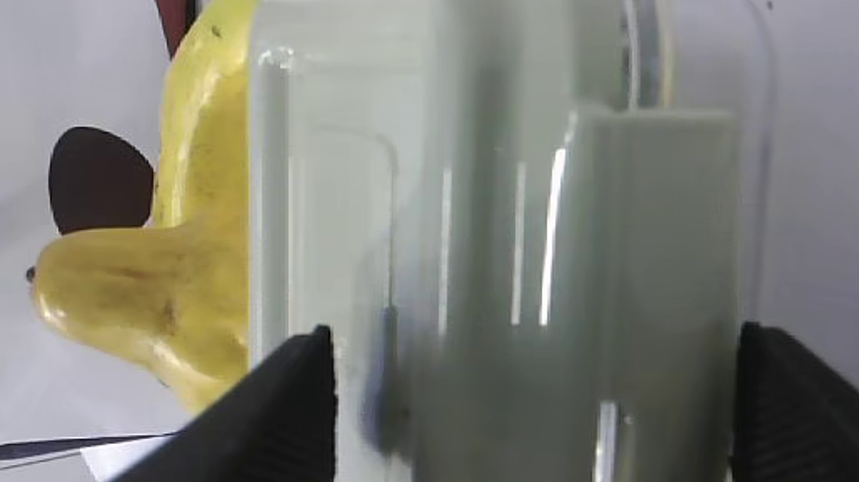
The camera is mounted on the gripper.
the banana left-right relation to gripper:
left
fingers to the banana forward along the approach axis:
3.3 inches
